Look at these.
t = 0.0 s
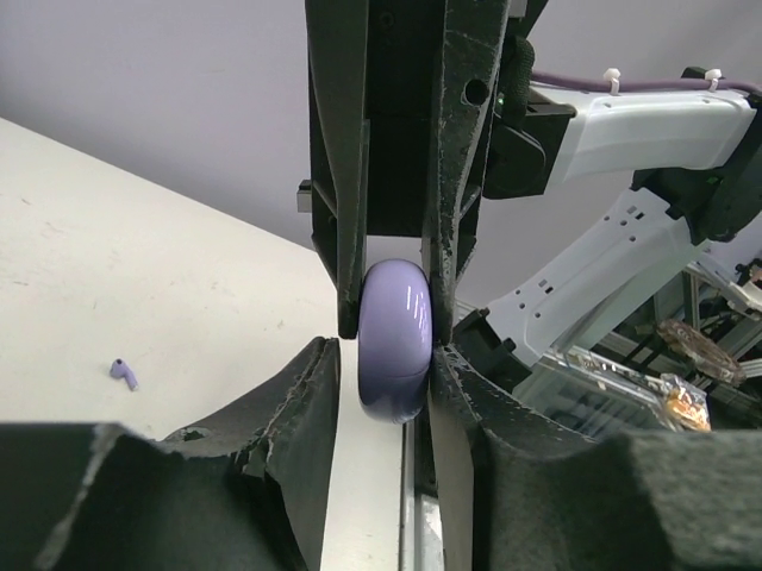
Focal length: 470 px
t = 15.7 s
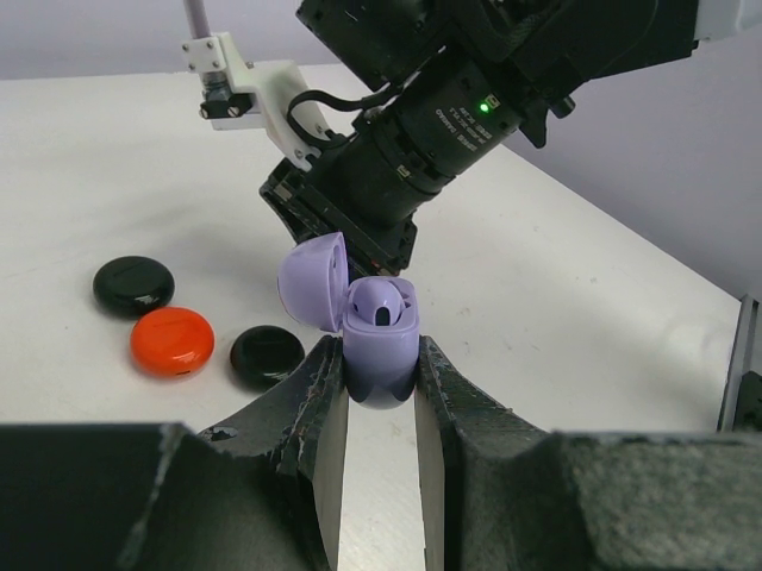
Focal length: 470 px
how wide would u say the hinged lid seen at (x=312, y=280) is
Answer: 2.0 cm.
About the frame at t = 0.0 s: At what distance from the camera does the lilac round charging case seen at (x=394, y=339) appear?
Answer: 12.0 cm.
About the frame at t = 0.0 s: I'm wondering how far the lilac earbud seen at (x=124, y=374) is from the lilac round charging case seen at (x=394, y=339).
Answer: 38.2 cm.
